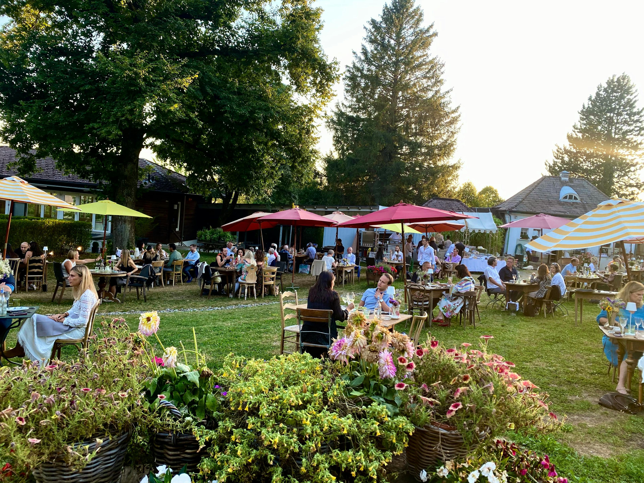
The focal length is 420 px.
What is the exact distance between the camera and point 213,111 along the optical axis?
15375 millimetres

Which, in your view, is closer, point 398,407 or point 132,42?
point 398,407

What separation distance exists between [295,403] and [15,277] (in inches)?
460

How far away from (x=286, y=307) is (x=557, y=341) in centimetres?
542

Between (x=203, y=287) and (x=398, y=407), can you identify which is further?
(x=203, y=287)

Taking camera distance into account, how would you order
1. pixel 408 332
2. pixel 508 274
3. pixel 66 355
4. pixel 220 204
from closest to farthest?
1. pixel 66 355
2. pixel 408 332
3. pixel 508 274
4. pixel 220 204

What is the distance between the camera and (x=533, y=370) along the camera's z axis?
6.11 meters

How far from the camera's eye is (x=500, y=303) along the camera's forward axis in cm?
1236

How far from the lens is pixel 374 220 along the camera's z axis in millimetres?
9758

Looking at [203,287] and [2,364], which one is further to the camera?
[203,287]

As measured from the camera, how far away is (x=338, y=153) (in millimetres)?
37500

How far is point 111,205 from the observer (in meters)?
12.7

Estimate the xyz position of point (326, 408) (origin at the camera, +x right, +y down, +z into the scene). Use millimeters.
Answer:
(24, 902, 2279)

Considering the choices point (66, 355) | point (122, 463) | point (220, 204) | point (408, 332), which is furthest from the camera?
point (220, 204)

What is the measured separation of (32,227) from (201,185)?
21.9 feet

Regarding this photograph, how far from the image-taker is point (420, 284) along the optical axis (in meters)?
9.98

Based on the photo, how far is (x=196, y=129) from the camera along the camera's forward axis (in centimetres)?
1543

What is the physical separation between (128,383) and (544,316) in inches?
417

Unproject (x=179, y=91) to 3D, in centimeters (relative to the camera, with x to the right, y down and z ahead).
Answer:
(-461, -485, 1366)

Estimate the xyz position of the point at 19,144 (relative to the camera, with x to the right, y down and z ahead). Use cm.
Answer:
(-1043, -333, 1455)

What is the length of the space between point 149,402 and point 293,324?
6.29m

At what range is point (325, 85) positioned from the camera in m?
18.0

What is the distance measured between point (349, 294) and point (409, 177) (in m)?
30.8
